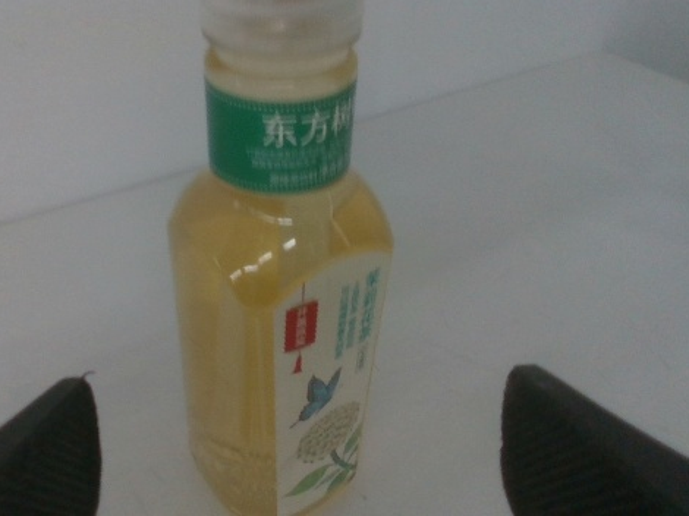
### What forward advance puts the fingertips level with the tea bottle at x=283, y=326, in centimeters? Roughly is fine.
7 centimeters

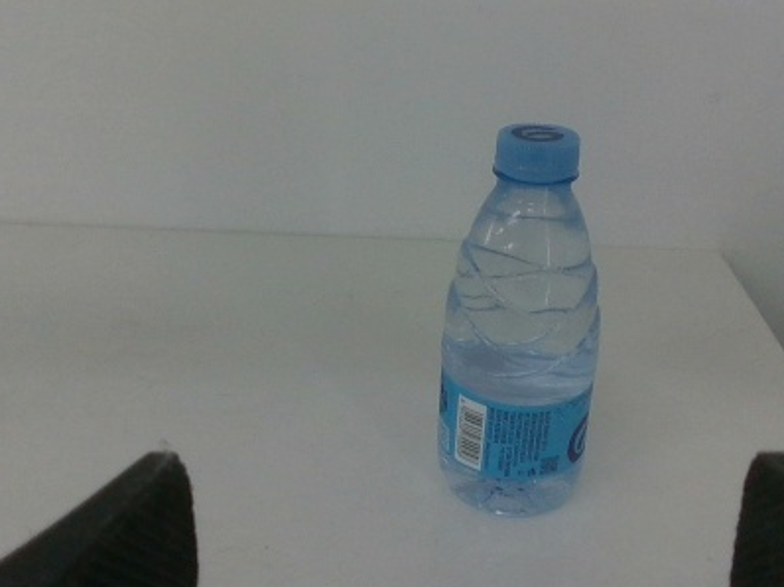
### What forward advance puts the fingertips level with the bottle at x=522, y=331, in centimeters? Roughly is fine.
22 centimeters

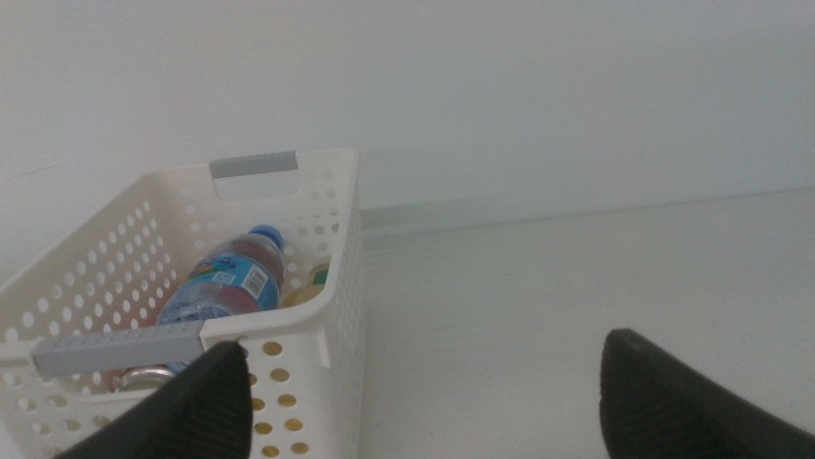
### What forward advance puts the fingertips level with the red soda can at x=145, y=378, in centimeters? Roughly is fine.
11 centimeters

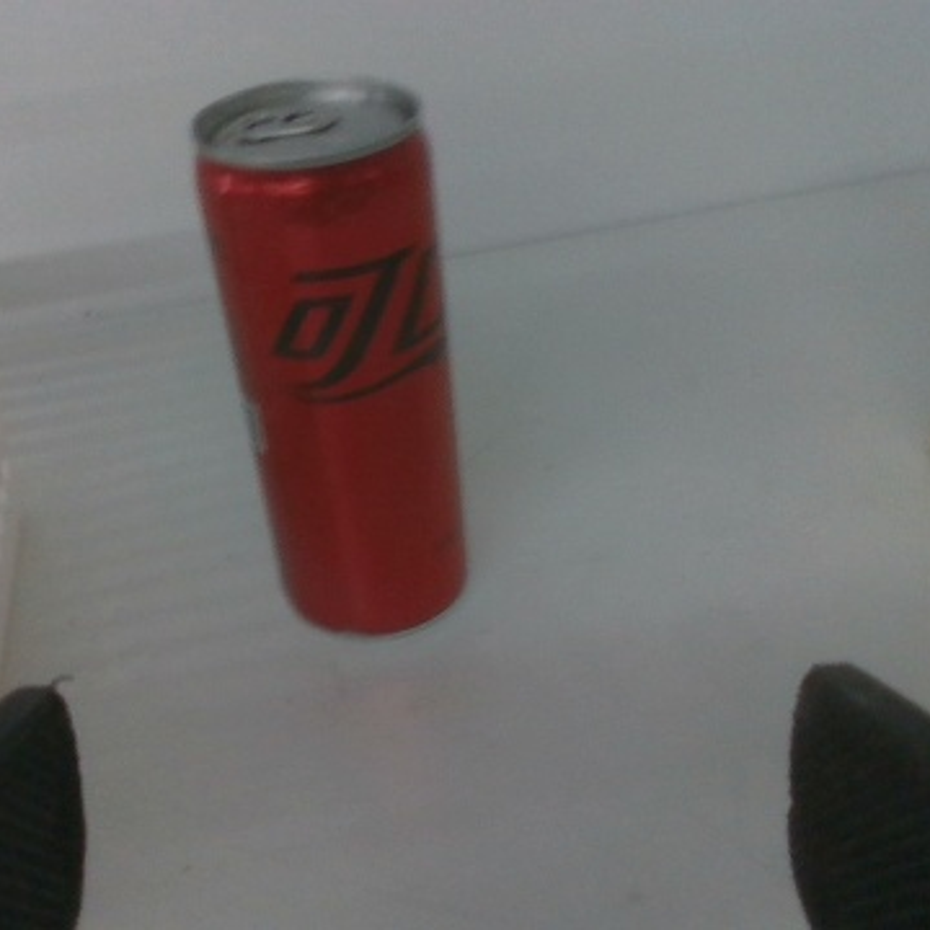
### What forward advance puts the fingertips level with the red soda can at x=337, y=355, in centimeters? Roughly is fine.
16 centimeters

